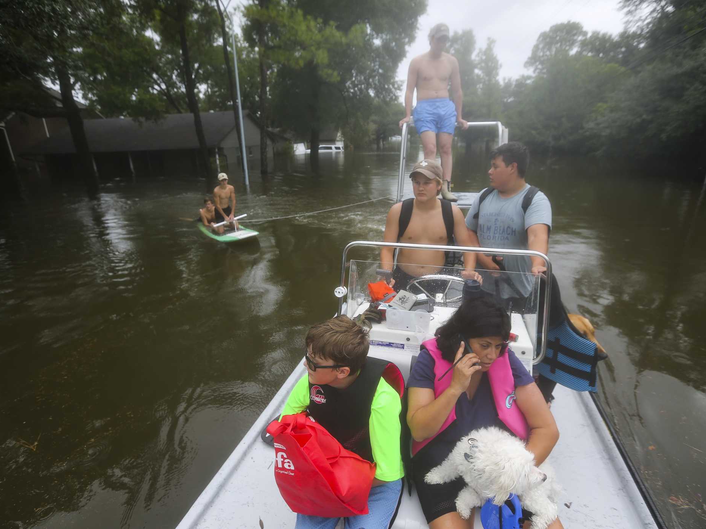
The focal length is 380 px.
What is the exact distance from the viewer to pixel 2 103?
1596cm

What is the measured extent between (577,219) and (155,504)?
40.9 feet

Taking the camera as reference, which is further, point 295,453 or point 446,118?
point 446,118

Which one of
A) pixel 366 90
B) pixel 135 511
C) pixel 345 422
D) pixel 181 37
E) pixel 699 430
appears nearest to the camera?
pixel 345 422

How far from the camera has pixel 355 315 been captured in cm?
263

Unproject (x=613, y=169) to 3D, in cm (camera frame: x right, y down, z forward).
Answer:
(1643, -596, 2368)

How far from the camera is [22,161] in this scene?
107 ft

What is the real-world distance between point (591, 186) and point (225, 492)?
68.5 feet

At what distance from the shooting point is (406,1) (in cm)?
2622

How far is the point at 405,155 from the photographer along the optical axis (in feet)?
17.8

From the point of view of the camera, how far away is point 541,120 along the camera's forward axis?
114 feet

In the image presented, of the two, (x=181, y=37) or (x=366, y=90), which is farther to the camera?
(x=366, y=90)

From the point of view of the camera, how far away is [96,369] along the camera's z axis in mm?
4396

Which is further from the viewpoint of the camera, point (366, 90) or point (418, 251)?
point (366, 90)

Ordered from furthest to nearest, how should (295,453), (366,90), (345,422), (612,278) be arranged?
(366,90) → (612,278) → (345,422) → (295,453)

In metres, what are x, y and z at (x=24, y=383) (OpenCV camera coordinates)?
(-3.60, 1.30, 4.18)

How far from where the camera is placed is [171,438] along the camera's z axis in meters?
3.37

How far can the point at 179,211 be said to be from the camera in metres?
14.2

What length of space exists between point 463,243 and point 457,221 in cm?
21

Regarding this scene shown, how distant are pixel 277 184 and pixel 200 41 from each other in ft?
27.5

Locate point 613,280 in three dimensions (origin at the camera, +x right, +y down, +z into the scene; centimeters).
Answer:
(450, 27, 651)

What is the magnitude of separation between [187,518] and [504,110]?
5293 cm

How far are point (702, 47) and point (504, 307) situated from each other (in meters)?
21.7
